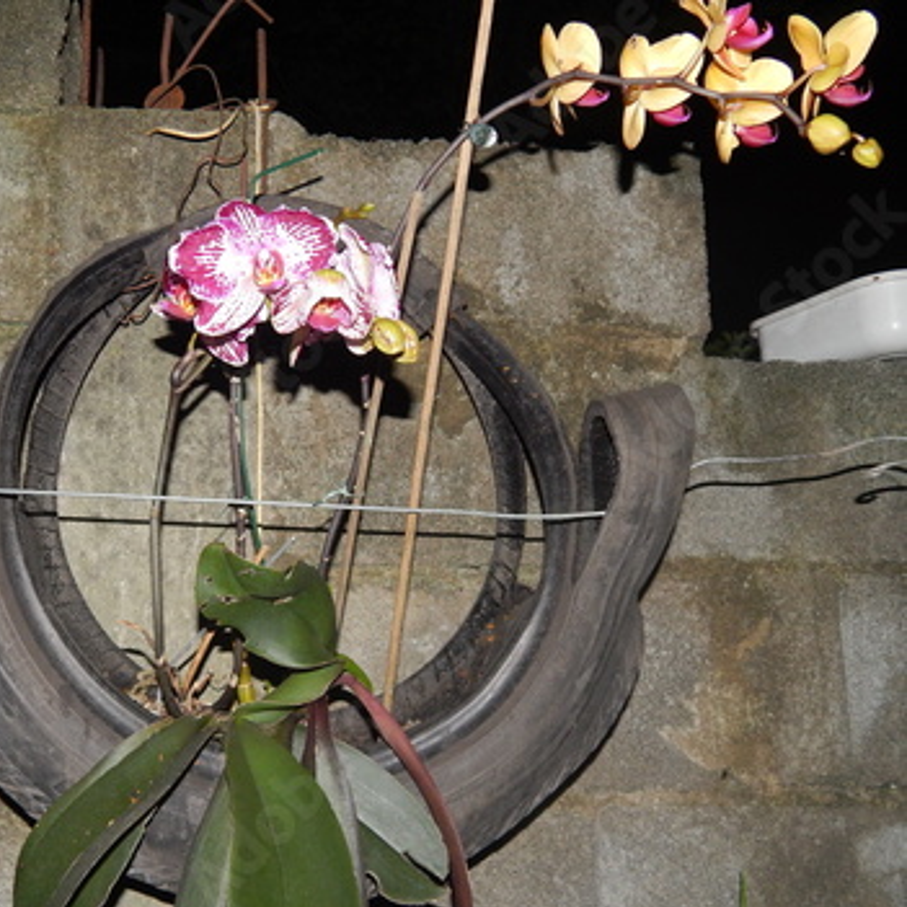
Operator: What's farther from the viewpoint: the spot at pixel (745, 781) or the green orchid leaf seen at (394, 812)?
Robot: spot at pixel (745, 781)
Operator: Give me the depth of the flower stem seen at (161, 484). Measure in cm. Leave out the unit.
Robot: 144.9
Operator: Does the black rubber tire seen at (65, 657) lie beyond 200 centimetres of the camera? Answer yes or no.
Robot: no
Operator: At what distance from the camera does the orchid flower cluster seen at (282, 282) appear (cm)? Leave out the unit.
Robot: 131.2
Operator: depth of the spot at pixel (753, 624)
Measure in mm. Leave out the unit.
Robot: 1606
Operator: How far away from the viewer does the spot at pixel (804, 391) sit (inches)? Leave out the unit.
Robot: 64.5
